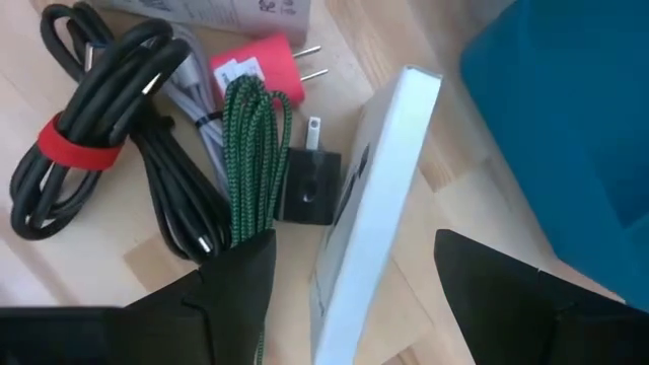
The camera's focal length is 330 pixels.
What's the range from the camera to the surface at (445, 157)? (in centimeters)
Roughly 20.7 cm.
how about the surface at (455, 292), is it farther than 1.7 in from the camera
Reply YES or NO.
YES.
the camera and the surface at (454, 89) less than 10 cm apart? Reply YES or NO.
NO.
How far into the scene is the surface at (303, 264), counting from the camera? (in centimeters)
Roughly 20.3 cm.
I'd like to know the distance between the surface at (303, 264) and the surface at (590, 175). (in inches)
Roughly 6.0 in.
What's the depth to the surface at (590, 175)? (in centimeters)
Roughly 14.4 cm.
